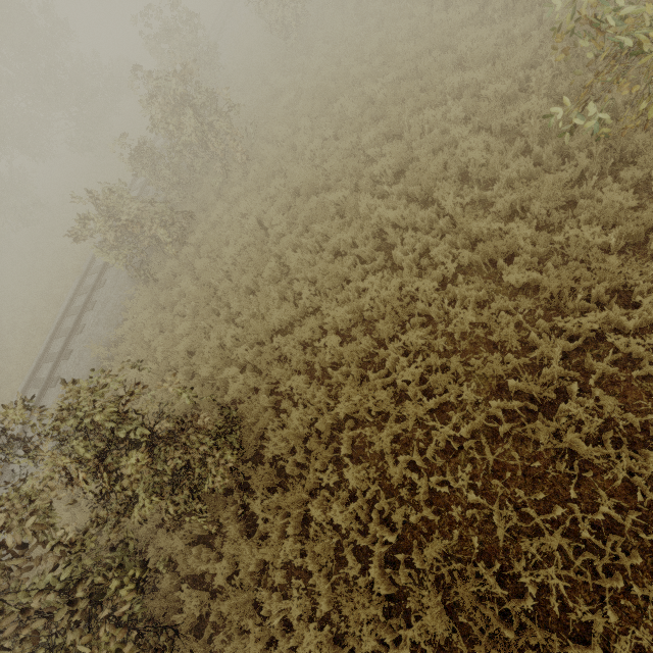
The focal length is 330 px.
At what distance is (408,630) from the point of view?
168 inches

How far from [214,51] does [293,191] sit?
39.1ft

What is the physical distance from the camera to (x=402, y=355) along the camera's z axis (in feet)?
21.0

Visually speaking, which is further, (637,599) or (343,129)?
(343,129)

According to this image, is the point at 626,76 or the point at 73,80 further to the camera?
the point at 73,80

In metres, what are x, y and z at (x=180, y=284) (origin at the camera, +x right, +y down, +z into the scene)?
(-4.86, -1.41, 10.84)

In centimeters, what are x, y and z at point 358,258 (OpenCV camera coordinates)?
(80, -168, 808)

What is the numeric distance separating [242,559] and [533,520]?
478 cm

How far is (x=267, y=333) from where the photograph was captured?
826 centimetres

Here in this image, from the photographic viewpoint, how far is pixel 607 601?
3.68m

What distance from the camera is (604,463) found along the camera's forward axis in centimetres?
432

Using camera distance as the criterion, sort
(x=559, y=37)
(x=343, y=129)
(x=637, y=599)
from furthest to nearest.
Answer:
(x=343, y=129) → (x=559, y=37) → (x=637, y=599)

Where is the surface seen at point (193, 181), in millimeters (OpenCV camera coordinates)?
(-5878, -6419, 14414)

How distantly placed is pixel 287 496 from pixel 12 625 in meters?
3.69

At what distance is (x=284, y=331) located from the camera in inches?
324

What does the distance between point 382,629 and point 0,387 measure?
63.3ft

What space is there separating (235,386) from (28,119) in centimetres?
2719

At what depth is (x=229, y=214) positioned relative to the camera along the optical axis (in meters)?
11.8

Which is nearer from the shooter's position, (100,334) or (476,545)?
(476,545)

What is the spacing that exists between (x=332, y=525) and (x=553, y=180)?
7142mm

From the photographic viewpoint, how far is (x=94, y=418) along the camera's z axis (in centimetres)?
396

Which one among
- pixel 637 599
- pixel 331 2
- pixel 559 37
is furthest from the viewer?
pixel 331 2

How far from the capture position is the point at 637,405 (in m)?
4.41
